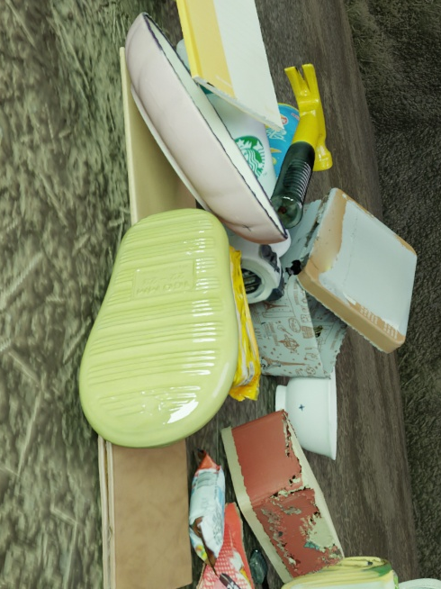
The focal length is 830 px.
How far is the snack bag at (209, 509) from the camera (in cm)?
60.7
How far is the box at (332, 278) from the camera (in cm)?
90.1
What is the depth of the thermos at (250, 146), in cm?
75.5
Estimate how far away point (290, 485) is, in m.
0.71
